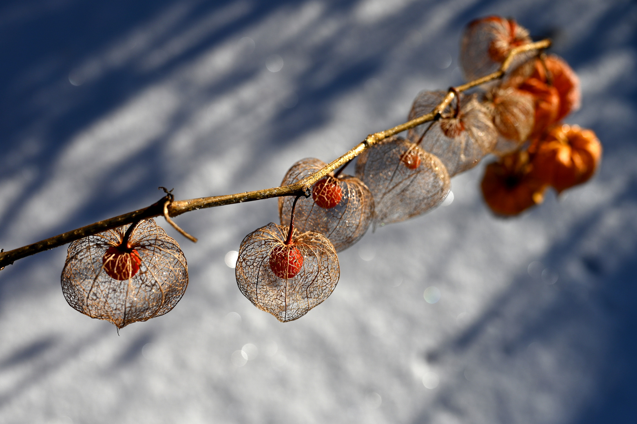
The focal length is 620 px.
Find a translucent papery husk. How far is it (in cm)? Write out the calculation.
Location: (130, 291)
Edge pixels: (62, 284), (187, 267)
Apparent size = √((187 - 62)² + (284 - 267)²) = 126 px
Actual size ≈ 4.9 cm
Distance from the camera = focal length × actual size / apparent size = 620 × 4.9 / 126 = 24.1 cm
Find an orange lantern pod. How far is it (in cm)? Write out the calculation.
Location: (490, 45)
Edge pixels: (460, 64), (523, 27)
Apparent size = √((523 - 460)² + (64 - 27)²) = 73 px
Actual size ≈ 4.1 cm
Distance from the camera = focal length × actual size / apparent size = 620 × 4.1 / 73 = 34.8 cm
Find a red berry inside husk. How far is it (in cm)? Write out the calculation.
Location: (121, 262)
Edge pixels: (102, 259), (139, 266)
Apparent size = √((139 - 102)² + (266 - 259)²) = 38 px
Actual size ≈ 1.4 cm
Distance from the camera = focal length × actual size / apparent size = 620 × 1.4 / 38 = 22.8 cm
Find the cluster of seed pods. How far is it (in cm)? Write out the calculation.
Location: (367, 196)
Edge pixels: (81, 310), (577, 96)
Apparent size = √((577 - 81)² + (310 - 96)²) = 540 px
Actual size ≈ 24.0 cm
Distance from the camera = focal length × actual size / apparent size = 620 × 24.0 / 540 = 27.6 cm
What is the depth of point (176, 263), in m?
0.245
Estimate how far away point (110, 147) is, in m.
0.516
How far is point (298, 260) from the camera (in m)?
0.245
